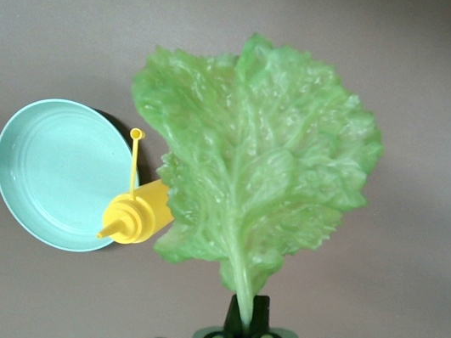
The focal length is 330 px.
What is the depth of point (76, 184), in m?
0.44
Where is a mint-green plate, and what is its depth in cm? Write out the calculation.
Pixel: (64, 158)
Edges: (65, 99), (65, 249)
Size in the image = 249 − 99 = 150 px
True size ≈ 19.8 cm
Depth = focal length × true size / size in the image = 330 × 19.8 / 150 = 43.6 cm
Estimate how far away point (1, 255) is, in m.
0.49
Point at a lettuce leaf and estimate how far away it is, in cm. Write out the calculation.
Pixel: (276, 148)
Edges: (146, 64), (325, 238)
Size in the image = √((325 − 146)² + (238 − 64)²) = 250 px
True size ≈ 11.2 cm
Depth = focal length × true size / size in the image = 330 × 11.2 / 250 = 14.8 cm
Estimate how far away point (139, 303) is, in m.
0.48
